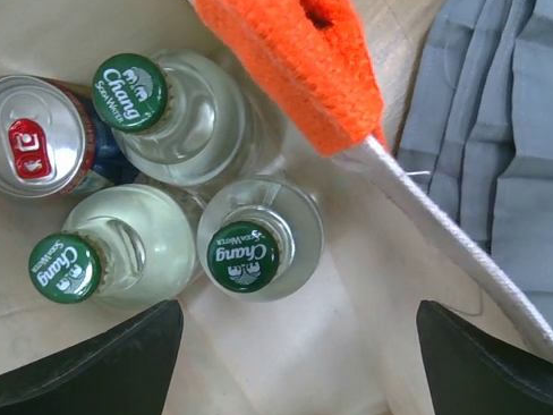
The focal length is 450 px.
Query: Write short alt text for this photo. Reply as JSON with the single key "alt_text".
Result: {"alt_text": "Top-down view of bottles and a can grouped together, with an orange fuzzy item and folded grey cloth nearby and dark gripper fingers at the bottom edge."}
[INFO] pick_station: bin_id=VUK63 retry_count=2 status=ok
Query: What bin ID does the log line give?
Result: VUK63
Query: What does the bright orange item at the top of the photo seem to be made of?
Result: Knitted yarn or fuzzy fabric
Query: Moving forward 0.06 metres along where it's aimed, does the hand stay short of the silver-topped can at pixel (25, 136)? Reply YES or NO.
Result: YES
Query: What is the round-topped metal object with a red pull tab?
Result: A drink can
